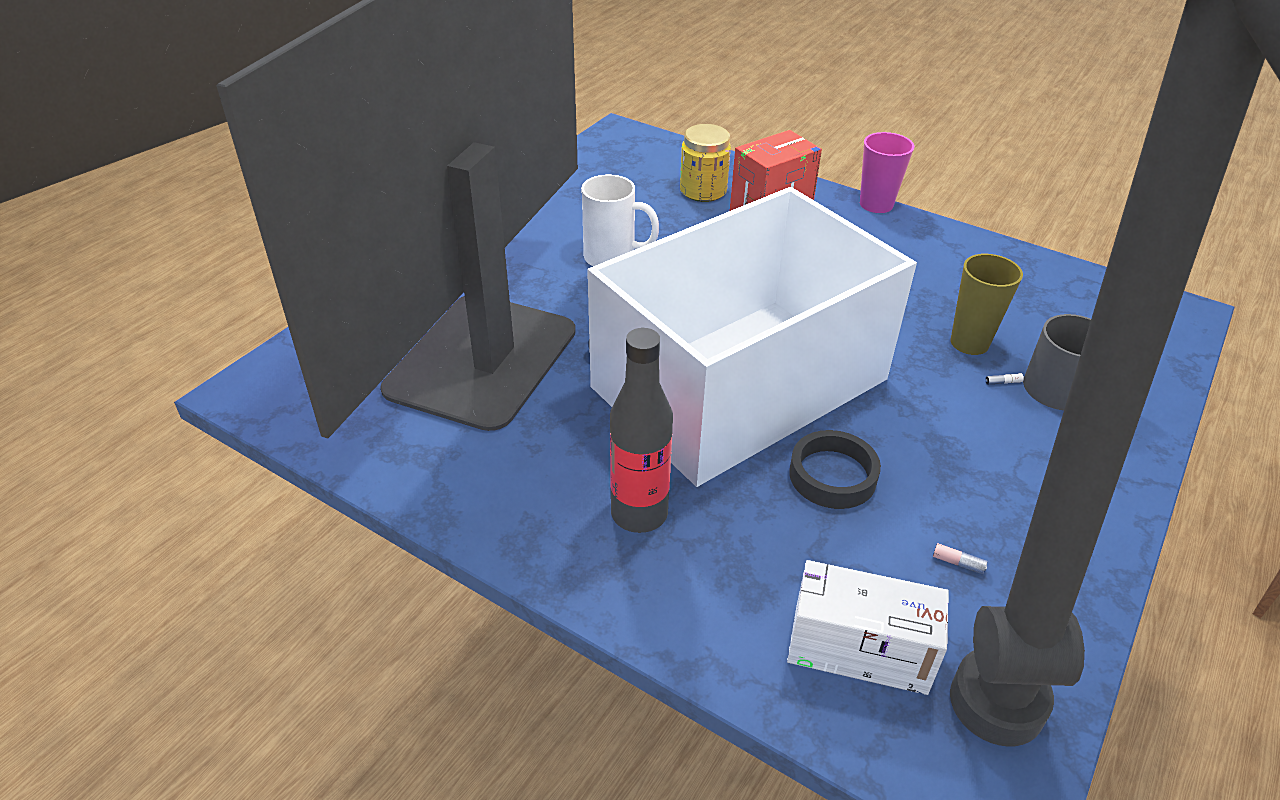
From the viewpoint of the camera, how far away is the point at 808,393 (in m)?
1.05

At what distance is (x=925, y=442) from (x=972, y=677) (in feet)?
1.06

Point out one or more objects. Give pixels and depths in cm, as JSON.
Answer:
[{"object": "battery", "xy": [1004, 379], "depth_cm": 114.3}]

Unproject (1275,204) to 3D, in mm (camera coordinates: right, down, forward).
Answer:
(1796, -553, 2680)

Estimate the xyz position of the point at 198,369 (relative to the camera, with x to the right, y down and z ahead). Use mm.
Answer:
(-973, -67, 2089)

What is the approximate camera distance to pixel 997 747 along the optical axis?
80.4 centimetres

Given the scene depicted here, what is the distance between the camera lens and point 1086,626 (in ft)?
2.94

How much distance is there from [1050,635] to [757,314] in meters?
0.61

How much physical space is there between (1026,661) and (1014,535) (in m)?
0.26

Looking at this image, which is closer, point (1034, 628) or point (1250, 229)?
point (1034, 628)

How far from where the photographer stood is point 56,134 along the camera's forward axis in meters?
2.61

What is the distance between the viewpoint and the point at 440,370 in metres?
1.14

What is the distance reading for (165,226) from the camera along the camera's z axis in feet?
8.24

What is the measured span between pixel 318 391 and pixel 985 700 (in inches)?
25.22

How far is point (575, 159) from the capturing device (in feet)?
4.14

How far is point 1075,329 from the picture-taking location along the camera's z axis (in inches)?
44.47

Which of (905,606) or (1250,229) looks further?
(1250,229)

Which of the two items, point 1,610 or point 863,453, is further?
point 1,610
